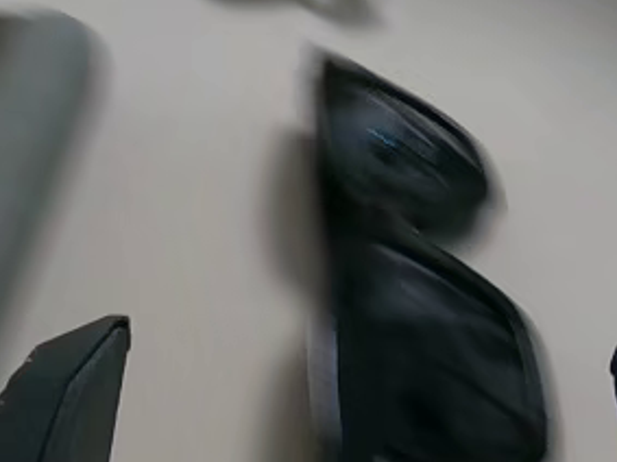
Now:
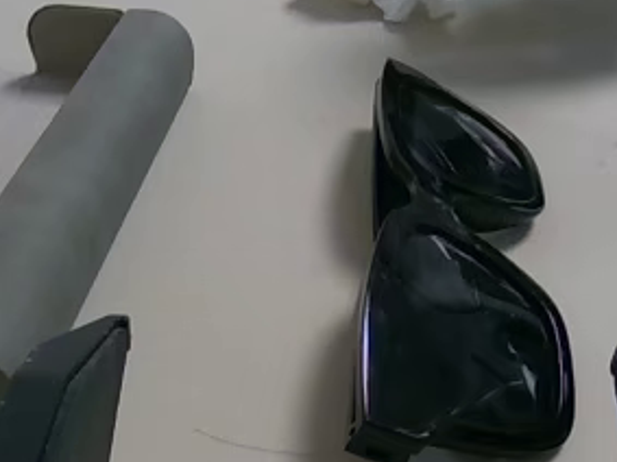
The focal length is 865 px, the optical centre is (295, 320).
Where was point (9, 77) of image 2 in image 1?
out of view
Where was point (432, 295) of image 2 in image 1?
[397, 318]
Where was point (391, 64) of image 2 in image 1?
[327, 58]
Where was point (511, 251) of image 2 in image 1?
[475, 261]
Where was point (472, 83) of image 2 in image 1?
[411, 71]
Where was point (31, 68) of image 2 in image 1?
out of view
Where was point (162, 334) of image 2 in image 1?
hidden
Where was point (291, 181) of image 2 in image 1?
[221, 194]
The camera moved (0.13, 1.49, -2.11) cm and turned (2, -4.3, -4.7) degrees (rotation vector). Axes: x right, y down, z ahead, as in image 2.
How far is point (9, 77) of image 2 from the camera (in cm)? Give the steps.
Same point in image 1: out of view, so can't triangulate
Depth by eye ≈ 30.6 cm
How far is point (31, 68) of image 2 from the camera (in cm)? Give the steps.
Same point in image 1: out of view, so can't triangulate
Depth by eye ≈ 31.2 cm
